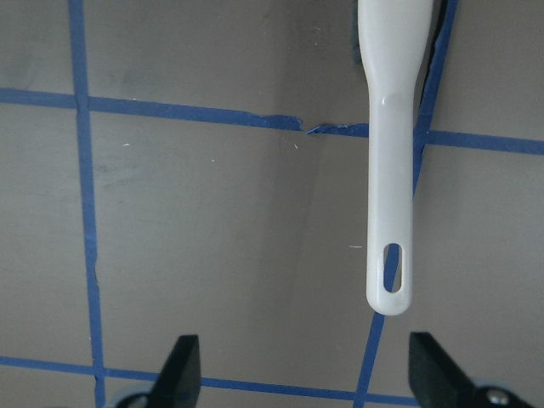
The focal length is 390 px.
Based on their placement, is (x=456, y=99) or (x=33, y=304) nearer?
(x=456, y=99)

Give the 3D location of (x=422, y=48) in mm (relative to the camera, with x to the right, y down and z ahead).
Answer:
(77, -81, 207)

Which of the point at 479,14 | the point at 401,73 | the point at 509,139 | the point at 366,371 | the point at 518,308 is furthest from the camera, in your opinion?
the point at 366,371

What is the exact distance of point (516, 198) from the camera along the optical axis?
288mm

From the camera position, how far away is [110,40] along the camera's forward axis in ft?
0.855

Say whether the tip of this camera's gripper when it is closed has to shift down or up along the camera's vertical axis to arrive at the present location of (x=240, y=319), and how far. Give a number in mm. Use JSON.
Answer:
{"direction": "down", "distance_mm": 40}

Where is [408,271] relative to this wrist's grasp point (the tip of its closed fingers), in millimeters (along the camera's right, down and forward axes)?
(61, -22, 56)

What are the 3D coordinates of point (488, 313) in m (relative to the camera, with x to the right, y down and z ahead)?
(0.174, 0.092, 0.322)

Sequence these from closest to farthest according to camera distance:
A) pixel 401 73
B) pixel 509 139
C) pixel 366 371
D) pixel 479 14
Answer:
pixel 401 73
pixel 479 14
pixel 509 139
pixel 366 371

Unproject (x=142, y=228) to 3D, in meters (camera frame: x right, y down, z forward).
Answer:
(-0.105, 0.021, 0.306)

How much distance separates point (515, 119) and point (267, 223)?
0.621ft

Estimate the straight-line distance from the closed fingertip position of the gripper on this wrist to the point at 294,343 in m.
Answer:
0.191

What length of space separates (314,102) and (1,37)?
215 mm

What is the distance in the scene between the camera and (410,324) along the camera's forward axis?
32.9 centimetres

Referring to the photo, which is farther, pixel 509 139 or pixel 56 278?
pixel 56 278

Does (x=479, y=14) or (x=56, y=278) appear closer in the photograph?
(x=479, y=14)

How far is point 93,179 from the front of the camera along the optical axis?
0.294 m

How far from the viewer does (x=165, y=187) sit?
0.966 ft

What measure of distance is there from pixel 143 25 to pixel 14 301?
255 millimetres

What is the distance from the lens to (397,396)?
35.5cm

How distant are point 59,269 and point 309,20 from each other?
0.893 ft

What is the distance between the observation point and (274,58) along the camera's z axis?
26.1 cm

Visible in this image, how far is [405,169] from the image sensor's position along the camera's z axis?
0.209 meters

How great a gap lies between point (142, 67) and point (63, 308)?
0.214 metres

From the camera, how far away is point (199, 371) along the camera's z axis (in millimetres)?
145

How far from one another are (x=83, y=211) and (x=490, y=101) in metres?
0.305

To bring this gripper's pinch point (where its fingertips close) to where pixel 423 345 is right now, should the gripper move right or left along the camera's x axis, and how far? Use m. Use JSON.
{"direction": "right", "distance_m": 0.040}
